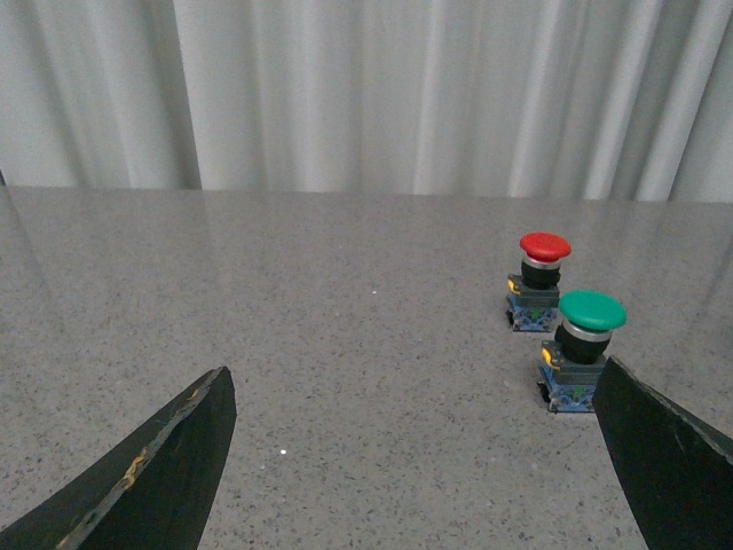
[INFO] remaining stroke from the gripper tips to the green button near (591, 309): 0.151 m
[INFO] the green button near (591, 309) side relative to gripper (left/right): Right
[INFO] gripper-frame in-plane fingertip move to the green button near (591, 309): 0.127 m to the right; 0.082 m down
